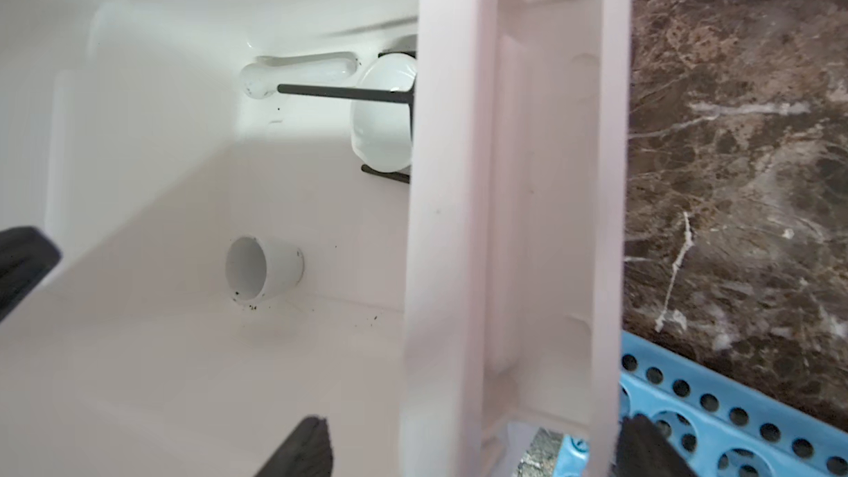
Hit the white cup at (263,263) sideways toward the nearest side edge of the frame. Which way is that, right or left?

Left.

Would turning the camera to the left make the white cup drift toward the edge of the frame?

No.

